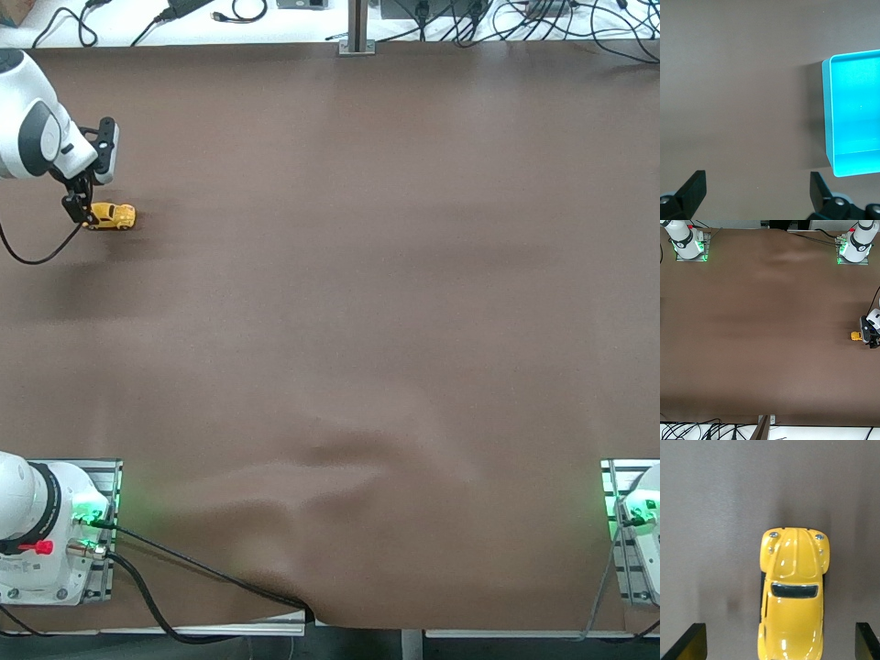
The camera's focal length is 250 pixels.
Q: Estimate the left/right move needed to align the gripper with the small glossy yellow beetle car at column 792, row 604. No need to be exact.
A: right: 7 millimeters
